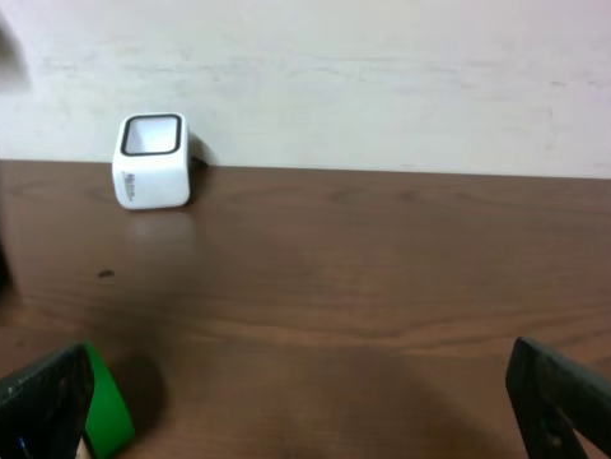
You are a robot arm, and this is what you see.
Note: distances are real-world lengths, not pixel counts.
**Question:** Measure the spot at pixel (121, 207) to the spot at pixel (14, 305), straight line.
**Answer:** About 181 millimeters.

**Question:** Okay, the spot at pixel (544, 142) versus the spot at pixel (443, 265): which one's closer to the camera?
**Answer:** The spot at pixel (443, 265).

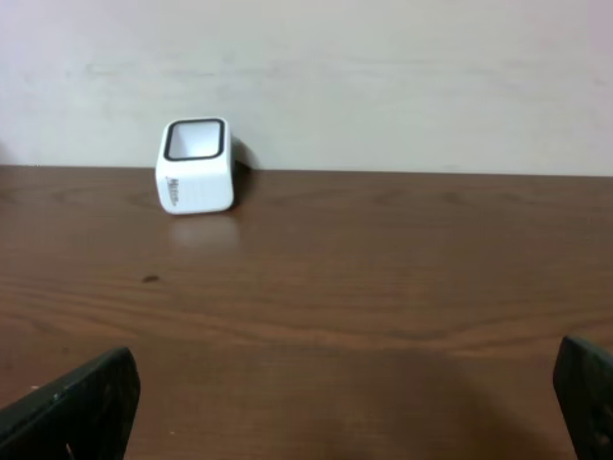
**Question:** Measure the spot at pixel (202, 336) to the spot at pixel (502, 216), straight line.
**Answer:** About 357 millimeters.

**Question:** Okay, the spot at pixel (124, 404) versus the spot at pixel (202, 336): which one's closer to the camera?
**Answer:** The spot at pixel (124, 404).

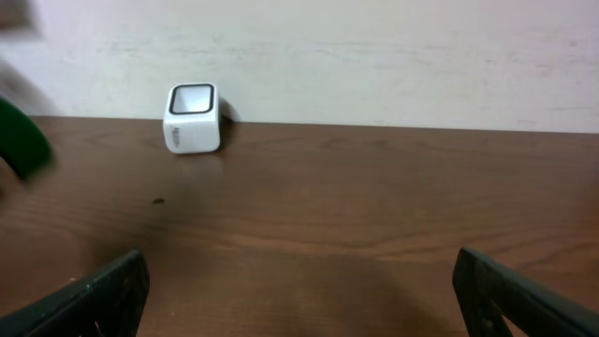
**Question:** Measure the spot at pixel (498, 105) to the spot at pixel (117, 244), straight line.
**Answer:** About 642 millimeters.

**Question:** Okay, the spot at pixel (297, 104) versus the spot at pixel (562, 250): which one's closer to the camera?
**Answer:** The spot at pixel (562, 250).

